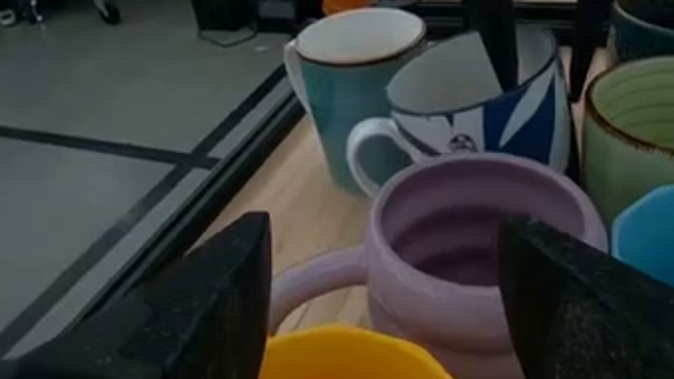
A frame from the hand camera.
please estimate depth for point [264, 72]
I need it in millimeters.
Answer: About 2595 mm
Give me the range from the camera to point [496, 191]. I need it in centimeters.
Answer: About 25.4 cm
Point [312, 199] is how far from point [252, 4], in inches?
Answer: About 102.0 in
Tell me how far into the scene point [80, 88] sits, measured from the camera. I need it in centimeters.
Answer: About 271.1 cm
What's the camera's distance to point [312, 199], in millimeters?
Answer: About 487 mm
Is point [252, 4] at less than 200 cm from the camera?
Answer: Nope
